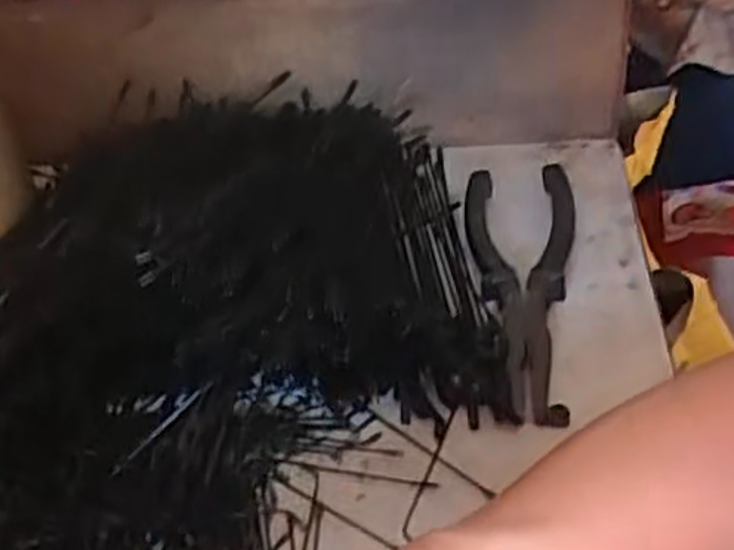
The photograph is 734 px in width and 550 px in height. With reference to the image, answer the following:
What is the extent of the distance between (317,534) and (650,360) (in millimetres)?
183

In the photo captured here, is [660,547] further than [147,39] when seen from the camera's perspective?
No

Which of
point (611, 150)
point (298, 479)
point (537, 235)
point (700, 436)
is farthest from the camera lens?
point (611, 150)

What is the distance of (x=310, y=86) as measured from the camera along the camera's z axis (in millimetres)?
562

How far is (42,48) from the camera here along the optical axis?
55.0cm

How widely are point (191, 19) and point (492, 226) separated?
216mm

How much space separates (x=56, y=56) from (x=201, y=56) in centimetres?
9.2

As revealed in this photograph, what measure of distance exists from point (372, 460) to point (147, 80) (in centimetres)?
30.2

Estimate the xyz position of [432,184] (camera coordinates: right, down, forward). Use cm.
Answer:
(3.9, -5.5, 53.5)

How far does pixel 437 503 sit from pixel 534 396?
2.74 inches

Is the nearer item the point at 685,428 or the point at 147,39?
the point at 685,428

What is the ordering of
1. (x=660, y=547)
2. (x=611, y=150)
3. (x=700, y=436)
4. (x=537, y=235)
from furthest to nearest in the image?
(x=611, y=150), (x=537, y=235), (x=700, y=436), (x=660, y=547)

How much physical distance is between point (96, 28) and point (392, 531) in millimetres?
356

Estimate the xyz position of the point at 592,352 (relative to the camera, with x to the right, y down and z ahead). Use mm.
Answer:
(108, 37, 430)

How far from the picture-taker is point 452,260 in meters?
0.47

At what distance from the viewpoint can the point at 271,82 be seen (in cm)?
56.4

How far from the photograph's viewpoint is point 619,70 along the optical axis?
0.54 meters

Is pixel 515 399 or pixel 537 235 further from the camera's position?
pixel 537 235

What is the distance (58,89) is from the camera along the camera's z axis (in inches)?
22.40

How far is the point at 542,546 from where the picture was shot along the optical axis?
0.845ft

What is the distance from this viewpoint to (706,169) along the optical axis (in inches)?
36.29

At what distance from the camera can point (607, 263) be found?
0.48m

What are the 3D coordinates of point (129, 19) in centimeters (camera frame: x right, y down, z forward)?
(-14.3, -15.4, 53.3)
